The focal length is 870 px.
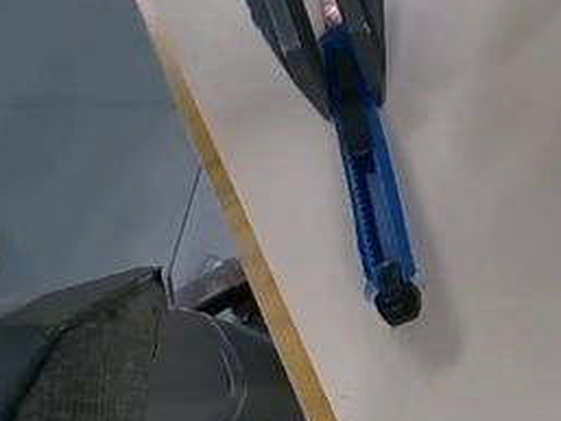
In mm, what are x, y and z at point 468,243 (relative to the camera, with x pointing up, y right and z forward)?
(-10, 56, 253)

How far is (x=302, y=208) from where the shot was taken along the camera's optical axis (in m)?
0.278

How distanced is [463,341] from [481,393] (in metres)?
0.016

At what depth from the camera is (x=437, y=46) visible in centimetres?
28.9

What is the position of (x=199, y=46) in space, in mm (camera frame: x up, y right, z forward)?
(59, -28, 324)

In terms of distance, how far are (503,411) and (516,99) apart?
10.1cm

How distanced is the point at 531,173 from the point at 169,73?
0.142 metres

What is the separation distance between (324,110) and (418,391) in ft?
0.318

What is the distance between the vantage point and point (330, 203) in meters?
0.275

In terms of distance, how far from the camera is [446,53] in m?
0.287

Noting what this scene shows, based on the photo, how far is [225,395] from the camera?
0.474 meters

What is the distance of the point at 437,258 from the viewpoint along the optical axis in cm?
25.4

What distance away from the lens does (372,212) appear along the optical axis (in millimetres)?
256

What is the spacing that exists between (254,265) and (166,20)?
11.0 cm

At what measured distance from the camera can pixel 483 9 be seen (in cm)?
29.0

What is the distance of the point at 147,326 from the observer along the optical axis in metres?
0.100

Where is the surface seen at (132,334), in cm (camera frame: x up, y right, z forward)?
(-1.3, -1.5, 9.4)
